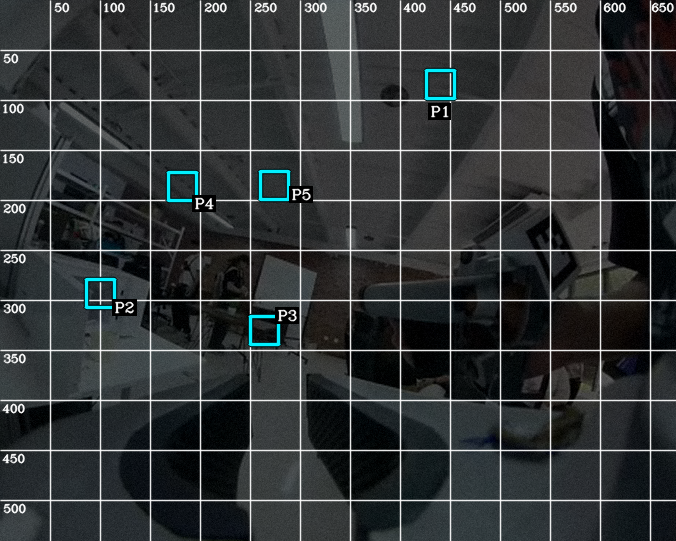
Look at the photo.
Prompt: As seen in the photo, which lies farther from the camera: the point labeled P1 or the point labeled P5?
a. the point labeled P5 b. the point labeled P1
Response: a

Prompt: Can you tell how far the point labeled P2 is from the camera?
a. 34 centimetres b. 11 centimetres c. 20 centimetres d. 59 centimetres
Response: d

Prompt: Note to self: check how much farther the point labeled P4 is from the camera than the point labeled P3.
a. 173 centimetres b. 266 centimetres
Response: a

